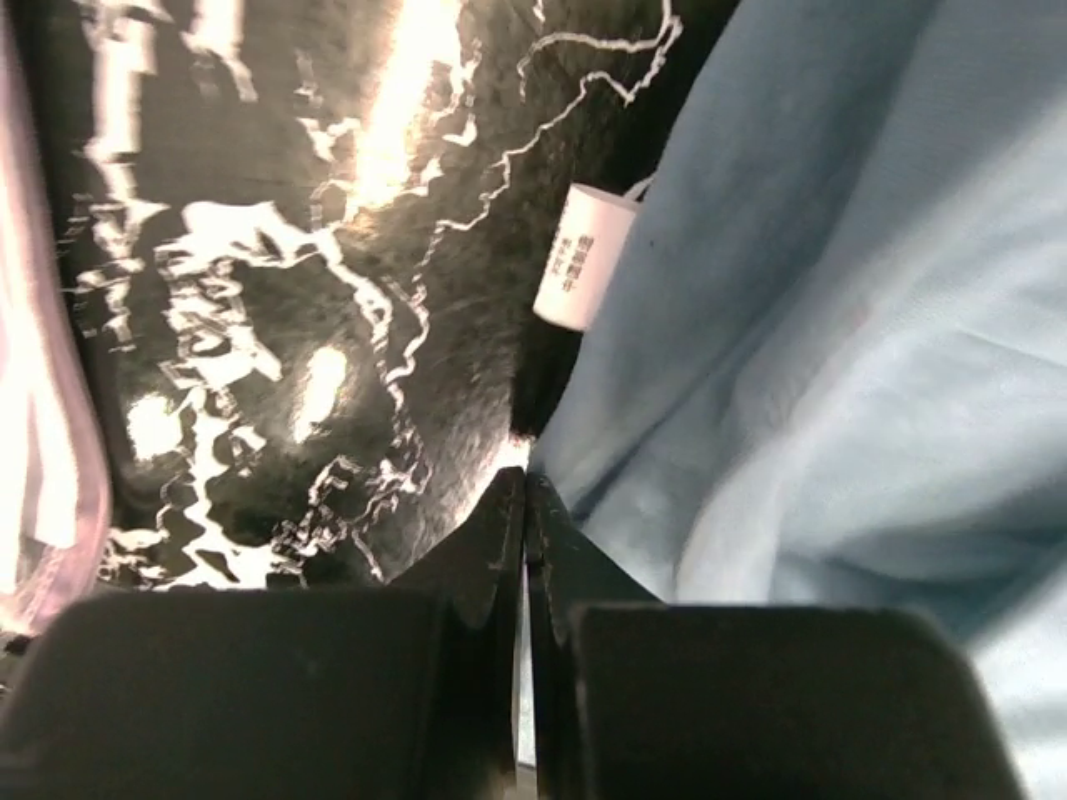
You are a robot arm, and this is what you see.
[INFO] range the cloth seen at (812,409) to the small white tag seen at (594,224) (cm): 6
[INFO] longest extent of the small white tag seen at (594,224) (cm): 3
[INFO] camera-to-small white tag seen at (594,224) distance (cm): 12
